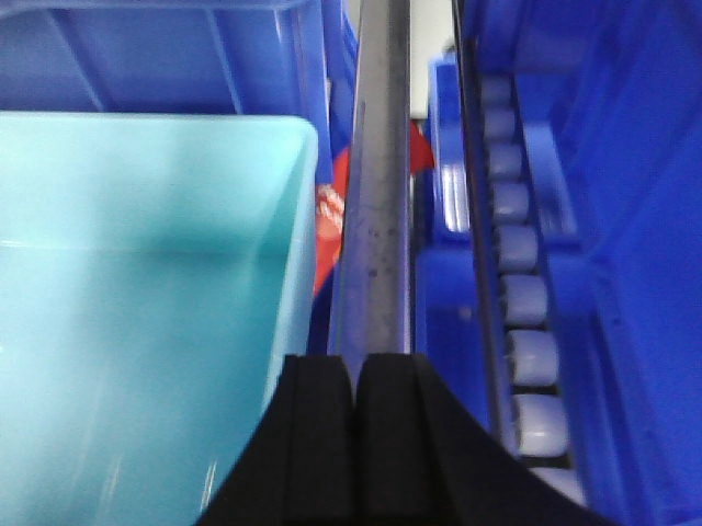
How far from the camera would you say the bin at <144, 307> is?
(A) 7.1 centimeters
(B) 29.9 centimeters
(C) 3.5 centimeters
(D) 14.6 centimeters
B
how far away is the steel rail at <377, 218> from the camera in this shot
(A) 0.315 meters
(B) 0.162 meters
A
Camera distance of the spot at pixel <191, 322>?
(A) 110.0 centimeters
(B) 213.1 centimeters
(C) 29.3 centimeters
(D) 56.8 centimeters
C
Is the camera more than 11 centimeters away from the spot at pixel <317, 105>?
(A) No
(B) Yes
B
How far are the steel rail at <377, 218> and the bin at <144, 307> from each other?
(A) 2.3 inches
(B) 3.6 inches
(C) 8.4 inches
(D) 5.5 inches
D
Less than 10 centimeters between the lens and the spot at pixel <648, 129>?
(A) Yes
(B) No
B
